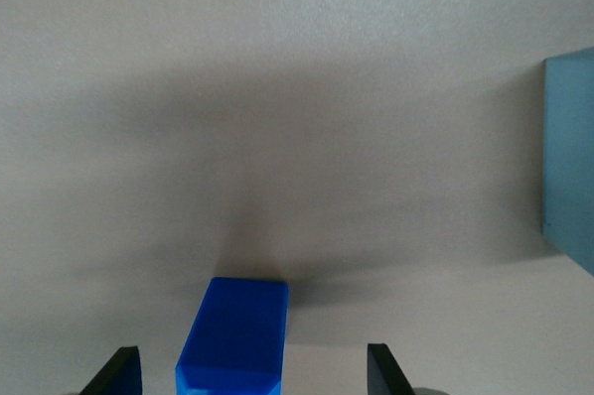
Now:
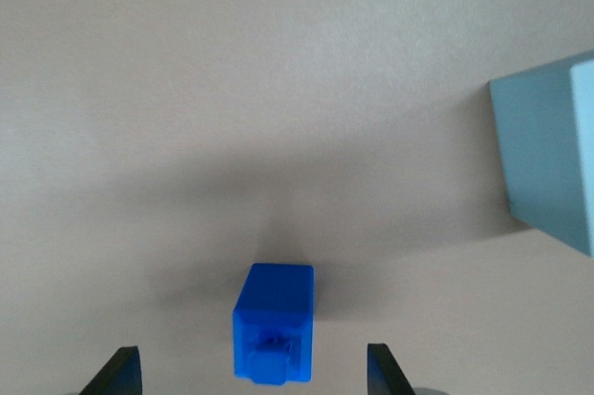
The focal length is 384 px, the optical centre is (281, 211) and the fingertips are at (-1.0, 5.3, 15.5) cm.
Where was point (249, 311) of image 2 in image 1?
[198, 369]
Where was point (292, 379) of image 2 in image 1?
out of view
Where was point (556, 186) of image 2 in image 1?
out of view
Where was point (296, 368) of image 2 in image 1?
out of view
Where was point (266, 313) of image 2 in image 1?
[220, 372]
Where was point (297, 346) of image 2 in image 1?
out of view
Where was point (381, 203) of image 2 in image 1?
[380, 211]
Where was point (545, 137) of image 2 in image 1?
out of view
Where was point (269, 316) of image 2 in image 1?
[223, 378]
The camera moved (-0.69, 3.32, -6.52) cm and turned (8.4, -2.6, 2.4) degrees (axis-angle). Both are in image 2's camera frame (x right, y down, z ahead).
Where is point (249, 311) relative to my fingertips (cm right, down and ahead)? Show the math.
In image 1: (198, 369)
Lens distortion: small
Corrected for the turn = (198, 369) rotated by (-8.4, 2.6, -2.4) degrees = (219, 441)
Disparity in y = 441 - 311 = 130 px
Pixels from centre = 441 - 211 = 230 px
Depth = (focal length · move down - pixels from centre · move ahead) / disparity = (384 · 3.32 - 230 · (-6.52)) / 130 = (1274.88 - (-1499.6)) / 130 = 2774.48 / 130 = 21.3 cm
Right of the camera = (x - centre x) · depth / focal length = (249 - 281) · 21.3 / 384 = -1.8 cm
Down from the camera = (y - centre y) · depth / focal length = (311 - 211) · 21.3 / 384 = 5.5 cm
From the fingertips = (right, down, depth) - fingertips = (-1.8, 5.5, 21.3) - (-1.0, 5.3, 15.5) = (-0.8, 0.2, 5.8) cm
Between the fingers? no
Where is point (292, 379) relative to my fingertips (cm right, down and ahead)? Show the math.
In image 1: out of view, so can't triangulate
Depth by eye ≈ 21.8 cm
Right of the camera = (x - centre x) · depth / focal length = (292 - 281) · 21.8 / 384 = 0.6 cm
Down from the camera = (y - centre y) · depth / focal length = (379 - 211) · 21.8 / 384 = 9.5 cm
From the fingertips = (right, down, depth) - fingertips = (0.6, 9.5, 21.8) - (-1.0, 5.3, 15.5) = (1.6, 4.2, 6.3) cm
Between the fingers? no
